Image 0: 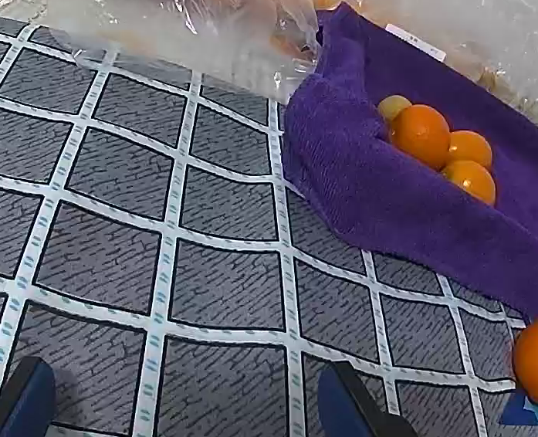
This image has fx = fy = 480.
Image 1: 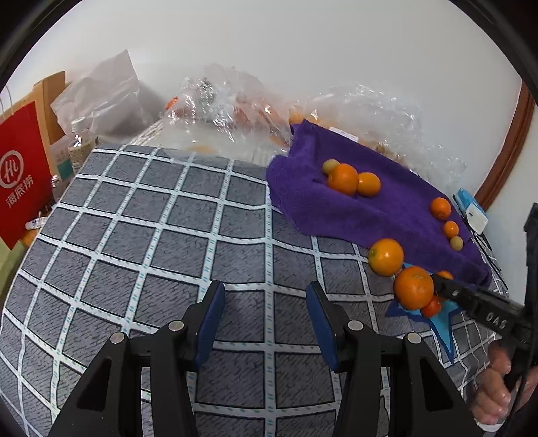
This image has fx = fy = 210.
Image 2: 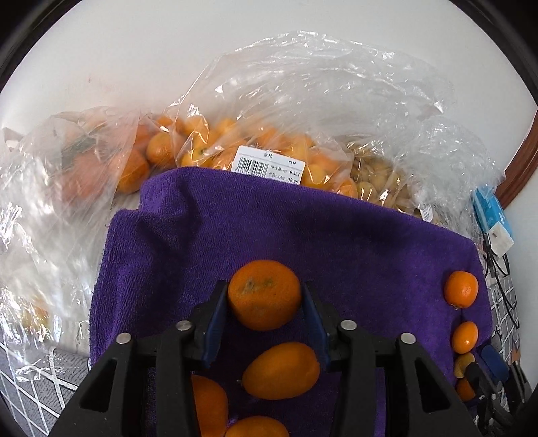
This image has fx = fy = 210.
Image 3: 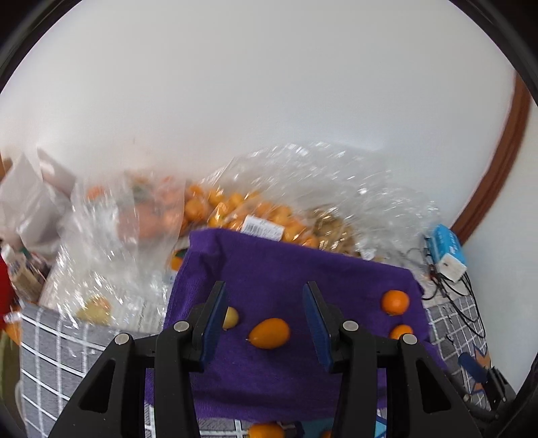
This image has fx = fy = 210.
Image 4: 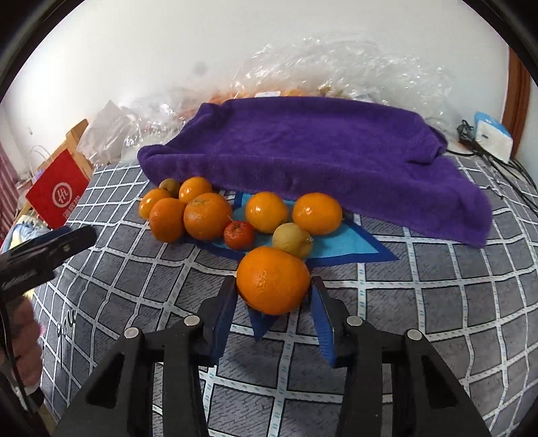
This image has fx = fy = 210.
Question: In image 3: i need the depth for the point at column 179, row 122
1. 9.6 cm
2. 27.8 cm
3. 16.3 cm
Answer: 2

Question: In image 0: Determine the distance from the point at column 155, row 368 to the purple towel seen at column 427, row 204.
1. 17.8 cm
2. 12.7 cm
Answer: 2

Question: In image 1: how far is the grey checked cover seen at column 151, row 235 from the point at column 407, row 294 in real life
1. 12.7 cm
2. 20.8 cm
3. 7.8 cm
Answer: 2

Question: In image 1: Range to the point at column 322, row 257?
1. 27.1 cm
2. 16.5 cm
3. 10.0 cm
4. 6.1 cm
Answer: 2

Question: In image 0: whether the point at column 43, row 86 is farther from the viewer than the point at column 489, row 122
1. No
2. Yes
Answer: 1

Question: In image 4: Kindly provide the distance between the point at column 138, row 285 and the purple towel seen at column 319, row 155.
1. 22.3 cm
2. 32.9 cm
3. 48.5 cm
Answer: 1

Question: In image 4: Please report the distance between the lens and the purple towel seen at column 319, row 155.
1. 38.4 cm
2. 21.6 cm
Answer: 2

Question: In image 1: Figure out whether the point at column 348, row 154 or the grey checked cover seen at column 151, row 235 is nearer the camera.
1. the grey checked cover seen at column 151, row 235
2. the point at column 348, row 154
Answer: 1

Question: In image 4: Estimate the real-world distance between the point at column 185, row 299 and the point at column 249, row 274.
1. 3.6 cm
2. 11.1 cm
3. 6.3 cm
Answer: 3

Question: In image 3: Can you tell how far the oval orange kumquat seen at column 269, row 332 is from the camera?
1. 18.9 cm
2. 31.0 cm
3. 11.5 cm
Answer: 1

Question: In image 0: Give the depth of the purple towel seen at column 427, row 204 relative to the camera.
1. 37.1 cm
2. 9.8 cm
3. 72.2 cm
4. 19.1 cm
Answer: 4

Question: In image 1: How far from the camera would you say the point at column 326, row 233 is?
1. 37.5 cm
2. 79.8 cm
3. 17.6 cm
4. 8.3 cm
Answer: 3

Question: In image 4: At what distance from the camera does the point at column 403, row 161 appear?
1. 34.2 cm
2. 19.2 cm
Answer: 2

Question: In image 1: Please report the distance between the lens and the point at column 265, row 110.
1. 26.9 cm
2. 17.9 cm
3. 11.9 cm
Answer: 1

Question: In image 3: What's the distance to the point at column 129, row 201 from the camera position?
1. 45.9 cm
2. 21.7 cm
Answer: 2

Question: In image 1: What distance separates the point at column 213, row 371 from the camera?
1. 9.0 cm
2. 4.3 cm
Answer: 1

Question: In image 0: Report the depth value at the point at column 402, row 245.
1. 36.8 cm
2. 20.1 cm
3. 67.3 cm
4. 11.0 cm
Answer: 2

